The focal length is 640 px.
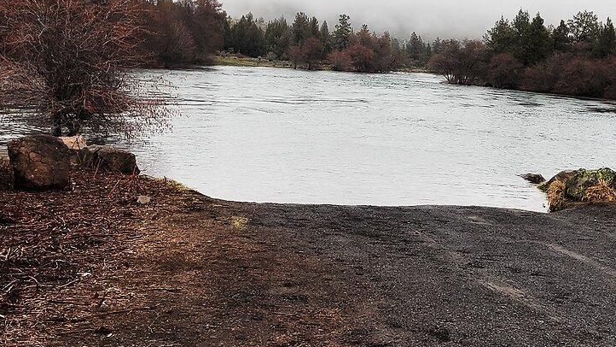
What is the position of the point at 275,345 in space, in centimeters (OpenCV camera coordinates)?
(-23, 126, 480)

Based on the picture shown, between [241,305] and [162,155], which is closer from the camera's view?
[241,305]

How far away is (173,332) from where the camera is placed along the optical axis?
4.98m

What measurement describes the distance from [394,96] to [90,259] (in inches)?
2026

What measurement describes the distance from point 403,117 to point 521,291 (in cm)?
3050

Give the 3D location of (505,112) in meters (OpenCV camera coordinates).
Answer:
(13.71, -4.22, 42.67)

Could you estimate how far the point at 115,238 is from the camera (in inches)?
301

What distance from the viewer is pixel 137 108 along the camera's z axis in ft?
56.7

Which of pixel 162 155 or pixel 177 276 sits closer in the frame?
pixel 177 276

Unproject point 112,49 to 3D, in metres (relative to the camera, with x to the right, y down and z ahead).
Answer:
(-5.01, -3.22, 17.14)

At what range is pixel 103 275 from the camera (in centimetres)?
623

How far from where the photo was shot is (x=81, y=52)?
1657 cm

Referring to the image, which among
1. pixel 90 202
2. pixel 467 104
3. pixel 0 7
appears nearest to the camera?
pixel 90 202

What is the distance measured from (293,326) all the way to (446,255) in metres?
3.40

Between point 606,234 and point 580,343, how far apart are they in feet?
18.9

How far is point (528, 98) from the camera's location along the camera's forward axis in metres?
60.4

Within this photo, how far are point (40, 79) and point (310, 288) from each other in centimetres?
1272

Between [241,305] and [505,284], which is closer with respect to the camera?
[241,305]

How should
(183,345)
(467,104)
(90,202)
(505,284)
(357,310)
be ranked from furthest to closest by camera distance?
(467,104)
(90,202)
(505,284)
(357,310)
(183,345)

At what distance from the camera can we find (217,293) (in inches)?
235

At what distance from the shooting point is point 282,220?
9.70m

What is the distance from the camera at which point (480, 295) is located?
247 inches

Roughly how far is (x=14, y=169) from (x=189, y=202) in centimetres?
245
